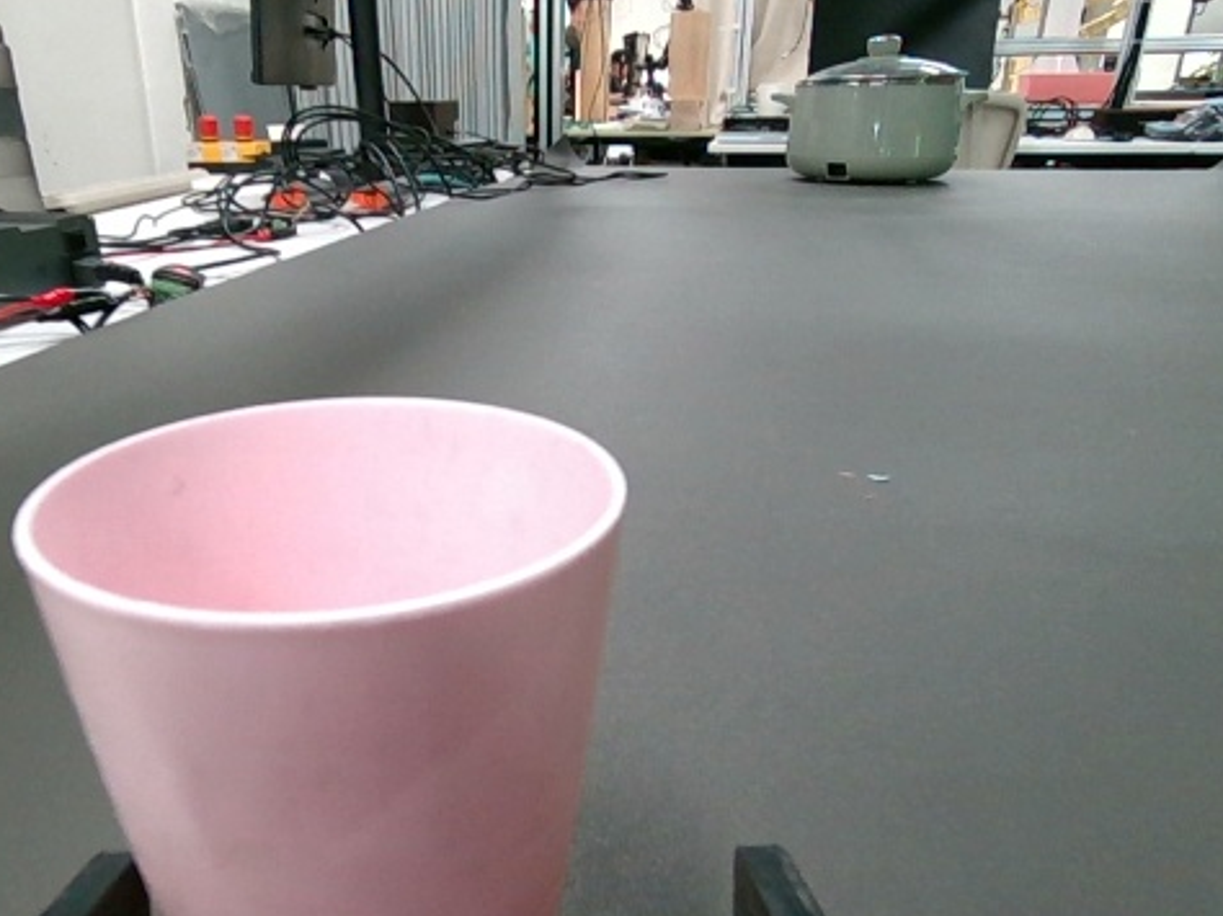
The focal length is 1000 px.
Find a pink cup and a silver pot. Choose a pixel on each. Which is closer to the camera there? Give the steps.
Pink cup: at (367, 736), depth ≈ 10.1 cm
Silver pot: at (878, 117), depth ≈ 137.8 cm
Compare the depths: 10.1 < 137.8
Closer to the camera: pink cup
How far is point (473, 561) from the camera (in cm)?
15.3
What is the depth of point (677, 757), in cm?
20.9
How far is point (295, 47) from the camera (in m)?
1.316
